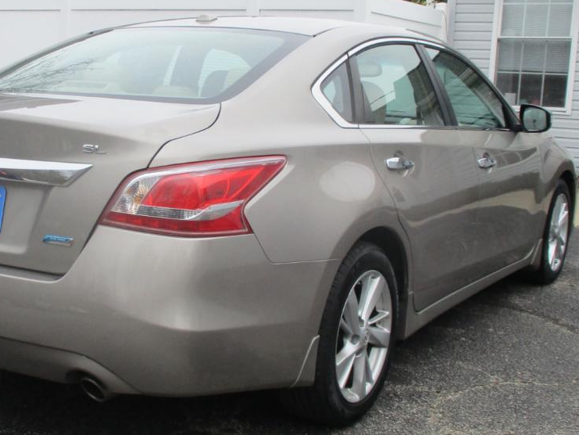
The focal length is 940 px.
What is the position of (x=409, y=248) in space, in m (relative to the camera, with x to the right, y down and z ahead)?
(0.47, 0.12, 3.82)

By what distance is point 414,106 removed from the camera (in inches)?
167

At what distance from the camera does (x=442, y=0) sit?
58.2 ft

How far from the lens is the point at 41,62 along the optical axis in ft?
13.4

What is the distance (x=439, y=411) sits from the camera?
3.81 m

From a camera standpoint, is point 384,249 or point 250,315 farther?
point 384,249

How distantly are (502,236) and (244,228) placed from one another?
7.76 feet

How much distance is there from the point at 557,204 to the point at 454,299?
1.94 m

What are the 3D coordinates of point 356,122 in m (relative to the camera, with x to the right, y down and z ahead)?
(0.26, -0.37, 3.67)

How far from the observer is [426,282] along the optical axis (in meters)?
4.06

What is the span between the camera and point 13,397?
3.68m

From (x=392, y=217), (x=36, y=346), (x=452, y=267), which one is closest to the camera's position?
(x=36, y=346)

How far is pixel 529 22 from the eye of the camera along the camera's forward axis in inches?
450

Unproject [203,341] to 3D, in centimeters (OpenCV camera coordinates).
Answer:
(-26, 37, 284)

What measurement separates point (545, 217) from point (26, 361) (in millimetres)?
3713

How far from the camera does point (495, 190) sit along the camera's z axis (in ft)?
15.7

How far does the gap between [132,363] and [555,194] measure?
389cm

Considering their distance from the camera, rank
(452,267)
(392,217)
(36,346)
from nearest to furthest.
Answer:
(36,346)
(392,217)
(452,267)

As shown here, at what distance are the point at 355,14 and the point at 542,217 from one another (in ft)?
14.1

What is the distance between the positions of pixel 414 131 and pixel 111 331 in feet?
5.83

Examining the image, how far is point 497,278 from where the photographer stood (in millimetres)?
5087

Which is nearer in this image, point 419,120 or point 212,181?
point 212,181

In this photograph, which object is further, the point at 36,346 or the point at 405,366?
the point at 405,366
